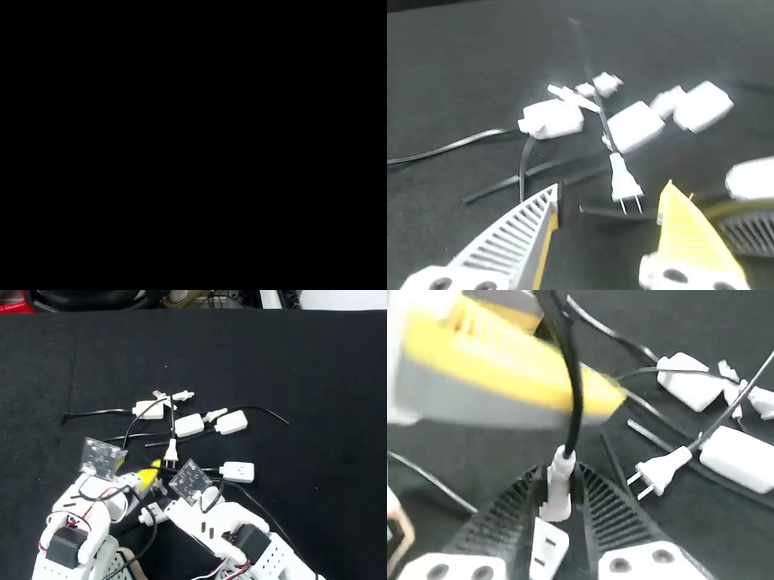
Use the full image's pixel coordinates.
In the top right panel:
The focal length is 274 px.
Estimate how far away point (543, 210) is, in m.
0.107
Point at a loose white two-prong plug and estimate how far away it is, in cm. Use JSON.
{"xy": [624, 185], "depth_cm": 23.5}
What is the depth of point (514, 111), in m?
0.286
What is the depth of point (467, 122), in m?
0.277
